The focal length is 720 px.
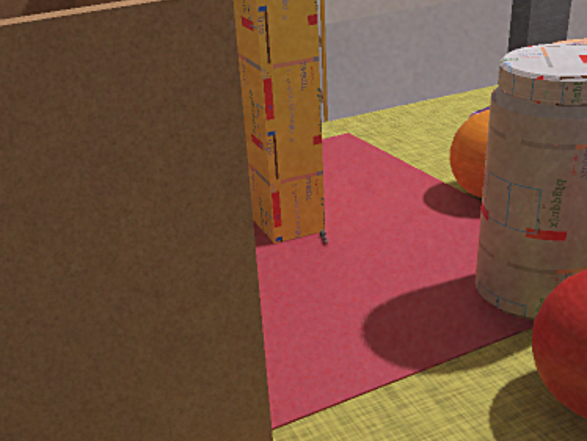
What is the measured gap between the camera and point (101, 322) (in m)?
0.242

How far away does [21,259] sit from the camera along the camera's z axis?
0.221m

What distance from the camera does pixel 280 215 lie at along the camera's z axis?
528mm

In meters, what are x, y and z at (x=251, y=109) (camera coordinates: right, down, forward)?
(-0.030, -0.078, 0.514)

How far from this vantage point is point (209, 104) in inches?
9.01

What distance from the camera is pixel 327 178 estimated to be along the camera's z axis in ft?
2.097

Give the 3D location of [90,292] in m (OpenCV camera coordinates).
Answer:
(-0.068, 0.024, 0.236)

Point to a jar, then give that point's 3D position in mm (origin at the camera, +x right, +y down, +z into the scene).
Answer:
(553, 170), at (134, -26, 386)

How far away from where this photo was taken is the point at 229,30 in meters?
0.223

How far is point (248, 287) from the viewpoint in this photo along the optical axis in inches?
10.36

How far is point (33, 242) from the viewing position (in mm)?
221
